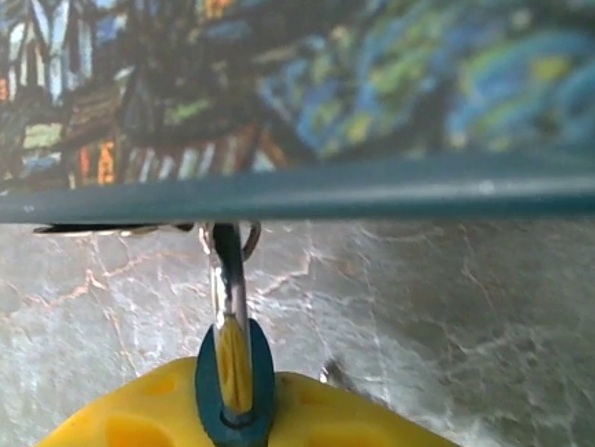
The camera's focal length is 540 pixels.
For the padlock located at <226, 395> versus the spot at pixel <441, 414>, the deeper object is the spot at pixel <441, 414>.
The spot at pixel <107, 238> lies at roughly 18.6 cm from the camera.
distance from the padlock located at <226, 395> to the spot at pixel <7, 191> is roughly 3.8 cm
The photo places the spot at pixel <46, 84> at a depth of 6.1 cm.
In the comparison between the spot at pixel <355, 351> and the spot at pixel <66, 183>, the closer to the camera is the spot at pixel <66, 183>.
Between the spot at pixel <363, 281> and the spot at pixel <7, 191>, the one that lies farther from the camera is the spot at pixel <363, 281>.
